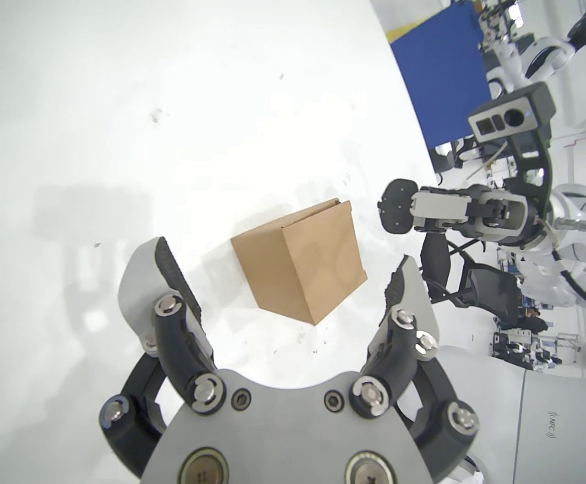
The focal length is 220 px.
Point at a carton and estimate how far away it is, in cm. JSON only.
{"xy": [302, 263], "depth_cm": 16.6}
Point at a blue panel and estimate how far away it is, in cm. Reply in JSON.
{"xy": [440, 68], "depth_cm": 104.0}
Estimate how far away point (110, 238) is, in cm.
15.2
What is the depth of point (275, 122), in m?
0.259
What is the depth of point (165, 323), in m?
0.070
